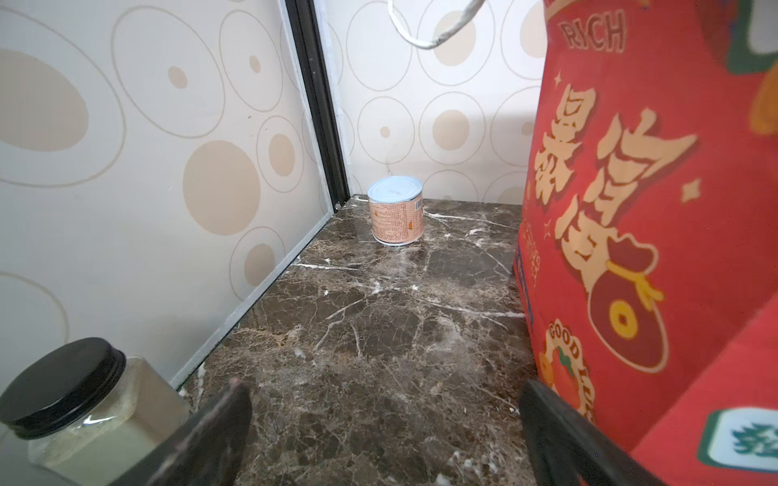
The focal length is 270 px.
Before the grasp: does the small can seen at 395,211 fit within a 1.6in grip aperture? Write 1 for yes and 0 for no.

0

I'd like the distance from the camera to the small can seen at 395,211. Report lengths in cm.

34.3cm

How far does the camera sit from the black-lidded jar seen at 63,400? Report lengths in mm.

124mm

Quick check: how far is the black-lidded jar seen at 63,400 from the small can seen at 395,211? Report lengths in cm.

29.1cm

